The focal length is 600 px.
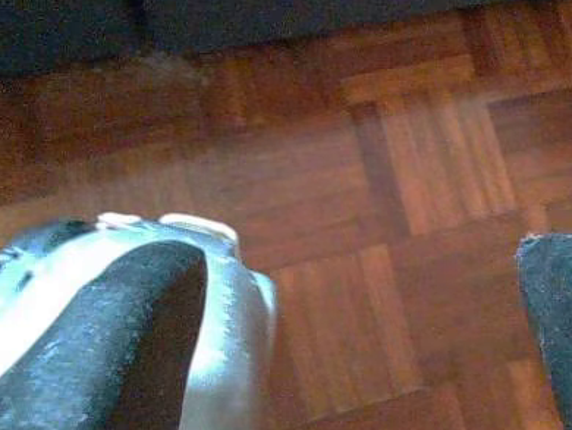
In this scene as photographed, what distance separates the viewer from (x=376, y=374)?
586 millimetres

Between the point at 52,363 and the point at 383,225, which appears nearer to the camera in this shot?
the point at 52,363

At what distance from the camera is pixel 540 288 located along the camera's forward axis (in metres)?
0.087

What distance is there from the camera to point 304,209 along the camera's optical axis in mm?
611

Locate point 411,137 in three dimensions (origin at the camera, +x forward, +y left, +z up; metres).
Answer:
(0.629, -0.135, 0.083)

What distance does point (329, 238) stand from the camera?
23.93 inches

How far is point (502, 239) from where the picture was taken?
61.5cm

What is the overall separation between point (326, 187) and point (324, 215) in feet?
0.096

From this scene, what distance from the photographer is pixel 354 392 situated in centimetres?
58.3

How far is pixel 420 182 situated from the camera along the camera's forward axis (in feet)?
2.041

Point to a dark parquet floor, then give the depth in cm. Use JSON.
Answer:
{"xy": [458, 220], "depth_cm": 61.7}

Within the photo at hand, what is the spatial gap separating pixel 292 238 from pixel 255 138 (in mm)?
109

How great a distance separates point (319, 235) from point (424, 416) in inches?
8.33

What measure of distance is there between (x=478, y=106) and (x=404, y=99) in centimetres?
8.5

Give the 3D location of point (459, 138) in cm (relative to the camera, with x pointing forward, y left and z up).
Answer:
(63.2, -18.9, 8.3)

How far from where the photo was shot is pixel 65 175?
1.946 feet

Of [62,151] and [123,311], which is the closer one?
[123,311]
